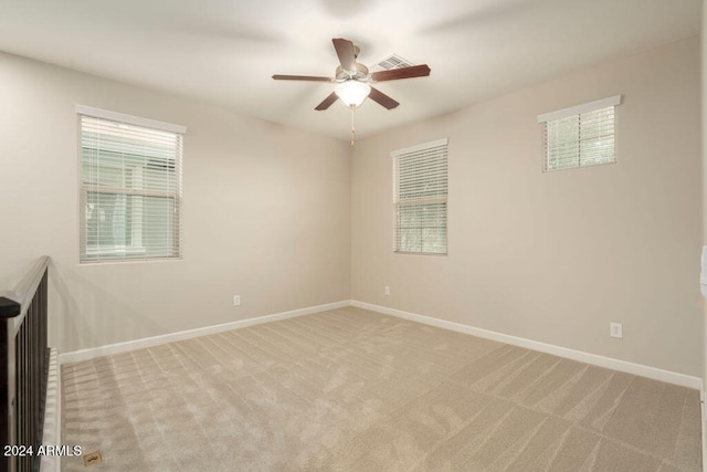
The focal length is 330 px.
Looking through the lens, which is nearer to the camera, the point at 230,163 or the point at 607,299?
the point at 607,299

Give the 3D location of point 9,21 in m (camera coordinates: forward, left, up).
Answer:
(2.29, 2.37, 1.47)

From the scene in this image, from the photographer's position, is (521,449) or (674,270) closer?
(521,449)

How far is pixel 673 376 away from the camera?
101 inches

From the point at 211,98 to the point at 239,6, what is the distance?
65.3 inches

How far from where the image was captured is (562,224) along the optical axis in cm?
313

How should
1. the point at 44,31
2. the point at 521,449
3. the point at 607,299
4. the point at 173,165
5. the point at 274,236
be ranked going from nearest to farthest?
the point at 521,449 → the point at 44,31 → the point at 607,299 → the point at 173,165 → the point at 274,236

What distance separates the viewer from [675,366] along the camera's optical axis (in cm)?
257

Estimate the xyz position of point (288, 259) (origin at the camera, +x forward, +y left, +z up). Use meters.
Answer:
(4.54, 0.88, -0.32)

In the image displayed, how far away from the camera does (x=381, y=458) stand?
1726 millimetres

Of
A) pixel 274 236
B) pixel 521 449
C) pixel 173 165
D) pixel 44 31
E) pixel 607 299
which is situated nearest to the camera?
pixel 521 449

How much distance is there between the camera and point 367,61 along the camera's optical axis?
110 inches

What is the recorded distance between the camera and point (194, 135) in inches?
144

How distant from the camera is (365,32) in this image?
240 cm

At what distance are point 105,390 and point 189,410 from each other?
0.78 metres

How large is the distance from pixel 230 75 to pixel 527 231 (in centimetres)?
324

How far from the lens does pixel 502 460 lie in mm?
1714

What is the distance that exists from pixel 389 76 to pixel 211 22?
1.29 m

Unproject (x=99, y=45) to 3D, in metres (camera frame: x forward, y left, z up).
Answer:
(2.58, 1.97, 1.47)

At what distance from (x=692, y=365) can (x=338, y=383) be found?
2674 millimetres

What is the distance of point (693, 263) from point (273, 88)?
3.83 metres

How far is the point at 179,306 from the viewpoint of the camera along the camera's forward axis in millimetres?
3600
